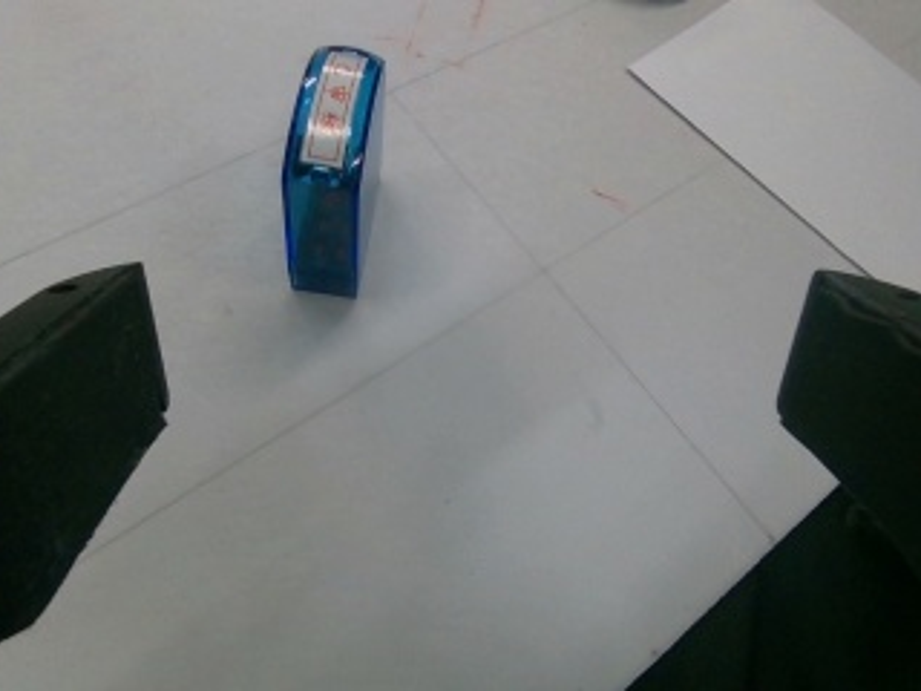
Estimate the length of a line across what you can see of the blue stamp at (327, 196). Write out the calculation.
Physical size ~ 6.9 cm
Opposite edges: (315, 293), (346, 47)
Apparent size = sqrt((346 - 315)**2 + (293 - 47)**2) = 248 px
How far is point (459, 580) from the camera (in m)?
0.164
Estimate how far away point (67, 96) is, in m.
0.215
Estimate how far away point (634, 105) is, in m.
0.244
